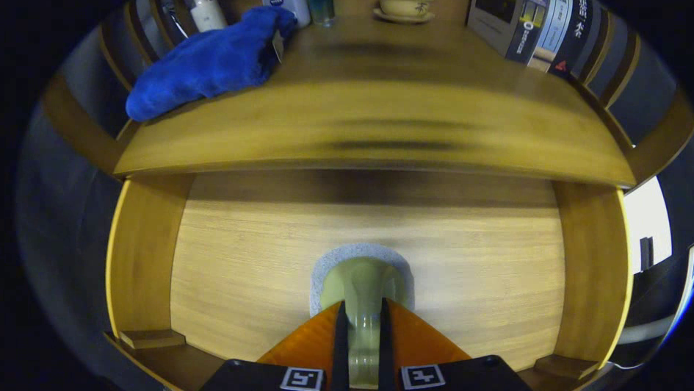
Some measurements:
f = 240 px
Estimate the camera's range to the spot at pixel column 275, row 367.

Roughly 6.0 centimetres.

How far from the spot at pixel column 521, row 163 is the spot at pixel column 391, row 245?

That's roughly 15.2 centimetres.

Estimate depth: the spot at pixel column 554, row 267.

Estimated at 19.1 centimetres.

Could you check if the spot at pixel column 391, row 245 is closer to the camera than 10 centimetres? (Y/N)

N

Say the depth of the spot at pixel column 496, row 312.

Its depth is about 18.3 centimetres.

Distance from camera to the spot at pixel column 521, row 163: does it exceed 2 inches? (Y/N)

Y

